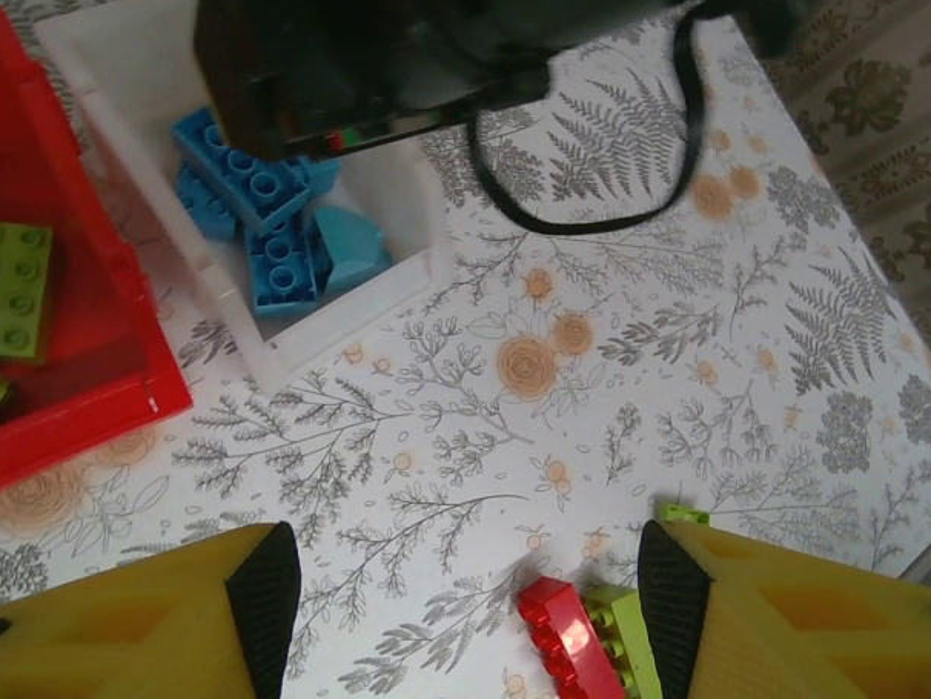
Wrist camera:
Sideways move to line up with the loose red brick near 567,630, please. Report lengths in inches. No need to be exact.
That's 2in right.
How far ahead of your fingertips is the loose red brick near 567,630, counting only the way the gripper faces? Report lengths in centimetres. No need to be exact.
14cm forward.
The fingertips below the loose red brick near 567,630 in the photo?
No.
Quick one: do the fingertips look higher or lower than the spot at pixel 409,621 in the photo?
The fingertips are higher in the photo.
